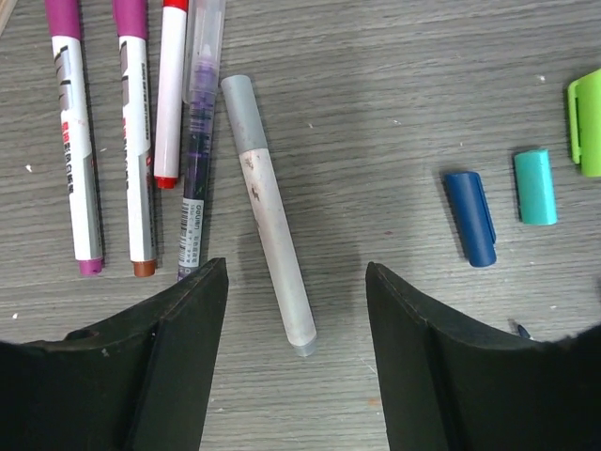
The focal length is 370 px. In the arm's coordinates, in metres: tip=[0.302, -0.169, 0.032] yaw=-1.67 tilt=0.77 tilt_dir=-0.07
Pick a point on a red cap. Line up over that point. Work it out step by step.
Red cap: pixel (163, 182)
Going straight down, the gripper lands at: (296, 263)
Error right in the picture ≈ -0.057 m
Error up in the picture ≈ 0.034 m
Picture right, in the arm's axes = (cos(yaw), sin(yaw)) = (cos(-1.67), sin(-1.67)) = (-0.099, -0.995)
Picture up, in the arm's axes = (-sin(yaw), cos(yaw)) = (0.995, -0.099)
Move = error right * picture right + error up * picture up = -0.057 * (-0.099, -0.995) + 0.034 * (0.995, -0.099) = (0.039, 0.053) m
Target = tip + move = (0.302, -0.169) + (0.039, 0.053) = (0.341, -0.116) m
Length of the move = sqrt(0.039^2 + 0.053^2) = 0.066 m
Lined up to begin with (within 0.02 m)? 0.066 >= 0.02, so no
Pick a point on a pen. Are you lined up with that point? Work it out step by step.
Pen: pixel (69, 27)
Going straight down, the gripper lands at: (296, 263)
Error right in the picture ≈ -0.092 m
Error up in the picture ≈ 0.095 m
Picture right, in the arm's axes = (cos(yaw), sin(yaw)) = (cos(-1.67), sin(-1.67)) = (-0.099, -0.995)
Picture up, in the arm's axes = (-sin(yaw), cos(yaw)) = (0.995, -0.099)
Move = error right * picture right + error up * picture up = -0.092 * (-0.099, -0.995) + 0.095 * (0.995, -0.099) = (0.104, 0.082) m
Target = tip + move = (0.302, -0.169) + (0.104, 0.082) = (0.406, -0.087) m
Length of the move = sqrt(0.104^2 + 0.082^2) = 0.132 m
Lined up (within 0.02 m)? 0.132 >= 0.02, so no
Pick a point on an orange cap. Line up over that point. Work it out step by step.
Orange cap: pixel (143, 268)
Going straight down, the gripper lands at: (296, 263)
Error right in the picture ≈ -0.067 m
Error up in the picture ≈ -0.003 m
Picture right, in the arm's axes = (cos(yaw), sin(yaw)) = (cos(-1.67), sin(-1.67)) = (-0.099, -0.995)
Picture up, in the arm's axes = (-sin(yaw), cos(yaw)) = (0.995, -0.099)
Move = error right * picture right + error up * picture up = -0.067 * (-0.099, -0.995) + (-0.003) * (0.995, -0.099) = (0.004, 0.067) m
Target = tip + move = (0.302, -0.169) + (0.004, 0.067) = (0.306, -0.102) m
Length of the move = sqrt(0.004^2 + 0.067^2) = 0.067 m
Lined up to begin with (within 0.02 m)? 0.067 >= 0.02, so no
